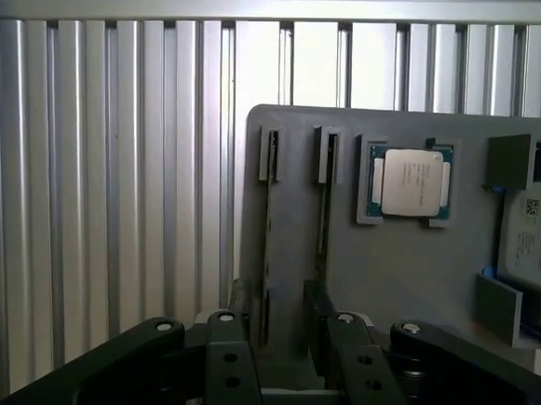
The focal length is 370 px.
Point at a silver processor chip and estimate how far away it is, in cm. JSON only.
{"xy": [412, 172], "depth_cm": 23.1}
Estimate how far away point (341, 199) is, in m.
0.246
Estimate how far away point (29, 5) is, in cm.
24.8
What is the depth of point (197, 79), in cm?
25.1
